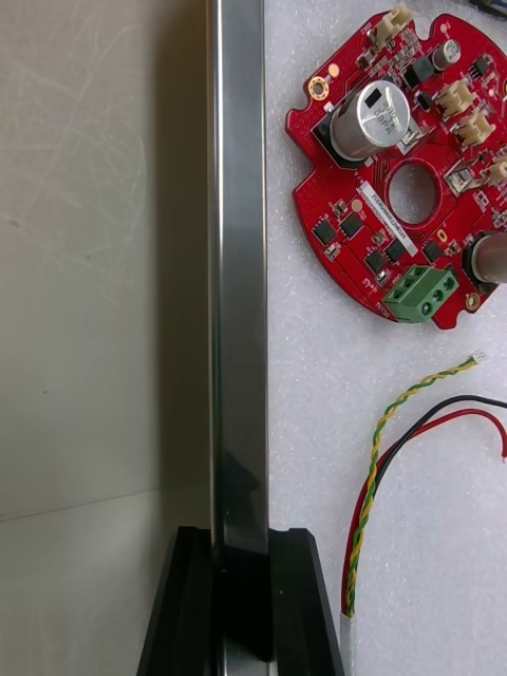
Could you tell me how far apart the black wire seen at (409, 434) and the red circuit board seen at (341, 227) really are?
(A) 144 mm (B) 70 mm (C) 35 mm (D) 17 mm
B
